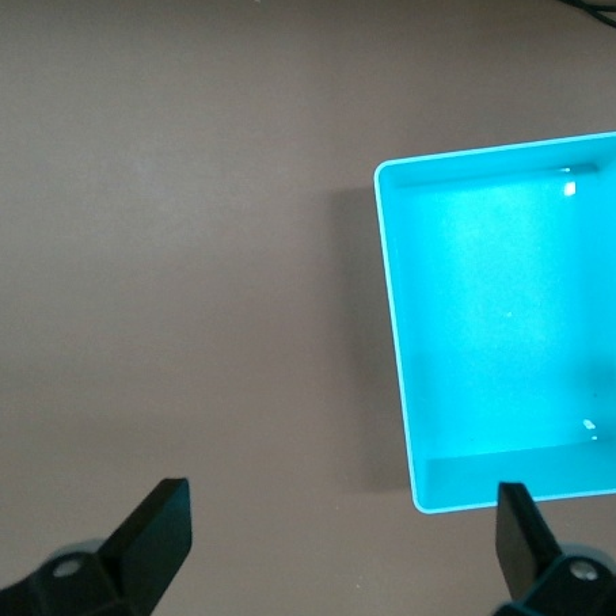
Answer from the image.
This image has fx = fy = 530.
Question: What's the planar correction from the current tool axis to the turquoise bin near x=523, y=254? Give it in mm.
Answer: Right: 162 millimetres / up: 66 millimetres

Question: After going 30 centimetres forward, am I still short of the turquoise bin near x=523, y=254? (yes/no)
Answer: Yes

